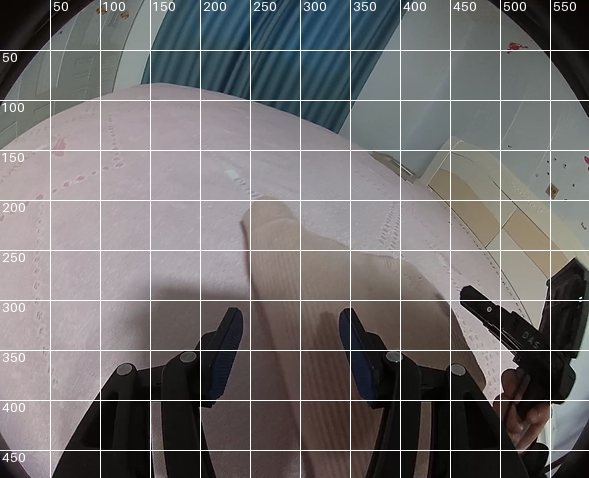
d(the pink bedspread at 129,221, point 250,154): 14.1 inches.
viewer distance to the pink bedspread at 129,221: 9.0 inches.
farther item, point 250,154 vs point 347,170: Point 347,170.
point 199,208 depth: 11.6 inches.
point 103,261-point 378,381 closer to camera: Point 378,381.
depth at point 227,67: 51.6 inches.
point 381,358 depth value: 3.2 inches.
